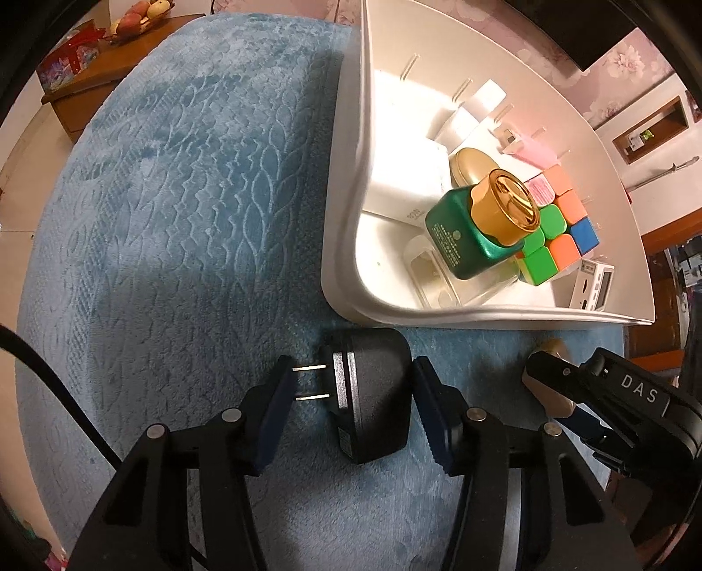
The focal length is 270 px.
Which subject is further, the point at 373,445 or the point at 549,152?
the point at 549,152

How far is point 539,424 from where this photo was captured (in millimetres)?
157

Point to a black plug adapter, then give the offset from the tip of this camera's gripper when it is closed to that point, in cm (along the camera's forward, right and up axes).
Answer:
(371, 395), offset (-2.7, 0.8, -0.6)

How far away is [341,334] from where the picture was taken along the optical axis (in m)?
0.109

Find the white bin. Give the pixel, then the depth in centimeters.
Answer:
(351,220), 6.1 centimeters

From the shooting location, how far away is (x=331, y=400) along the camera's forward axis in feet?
0.361

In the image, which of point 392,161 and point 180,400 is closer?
point 180,400

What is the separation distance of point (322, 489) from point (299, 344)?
0.075 m

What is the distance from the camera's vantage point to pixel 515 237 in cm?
9.2

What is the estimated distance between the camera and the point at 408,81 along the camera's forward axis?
19.3 cm

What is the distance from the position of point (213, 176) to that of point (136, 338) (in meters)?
0.094

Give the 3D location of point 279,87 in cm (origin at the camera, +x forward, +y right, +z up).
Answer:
(15.1, -5.3, 15.2)

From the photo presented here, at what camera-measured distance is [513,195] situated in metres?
0.089

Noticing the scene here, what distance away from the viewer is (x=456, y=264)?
0.368 feet

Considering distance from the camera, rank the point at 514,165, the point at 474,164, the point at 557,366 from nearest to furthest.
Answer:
the point at 557,366 → the point at 474,164 → the point at 514,165

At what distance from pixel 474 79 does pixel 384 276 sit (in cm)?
22.7

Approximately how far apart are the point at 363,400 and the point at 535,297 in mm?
165

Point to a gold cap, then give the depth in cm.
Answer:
(504, 208), 8.6 cm

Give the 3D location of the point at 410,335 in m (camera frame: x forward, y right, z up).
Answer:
(0.138, 0.031, -0.022)

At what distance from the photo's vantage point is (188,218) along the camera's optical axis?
0.381 feet
